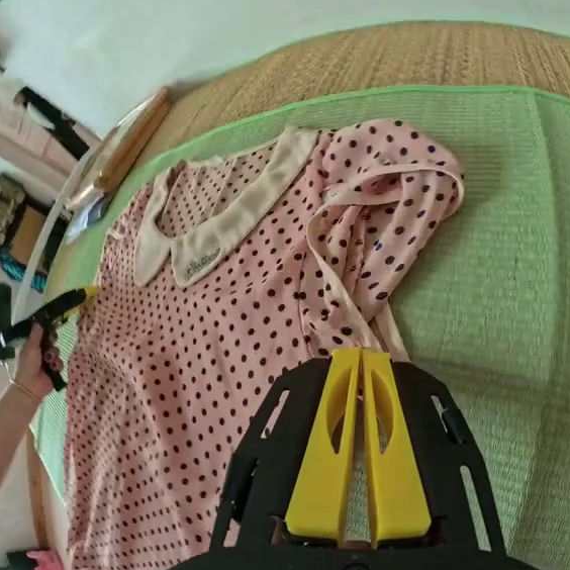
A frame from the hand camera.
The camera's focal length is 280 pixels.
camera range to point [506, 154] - 19.8 cm
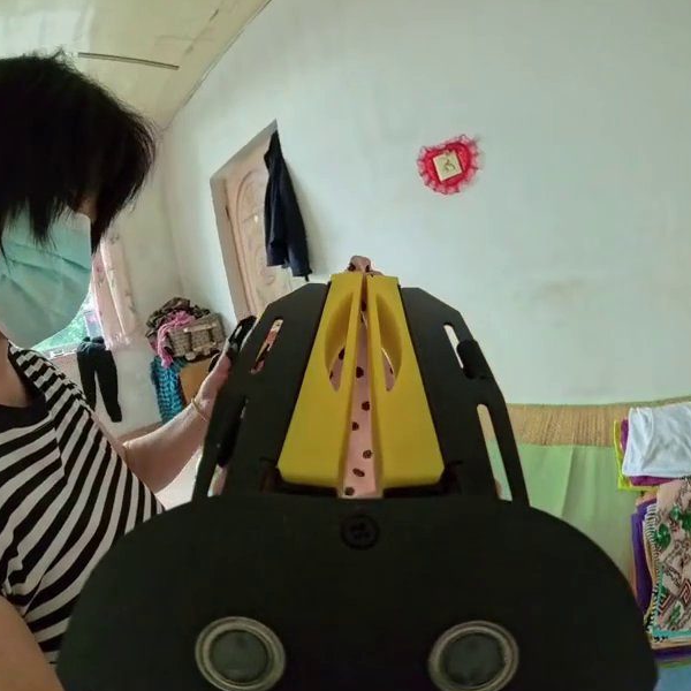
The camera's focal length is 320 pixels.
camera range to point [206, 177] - 279.5 cm
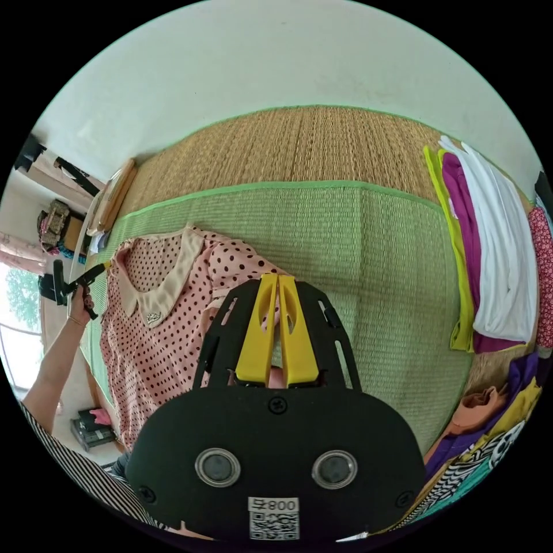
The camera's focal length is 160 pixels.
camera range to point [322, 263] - 20.1 cm
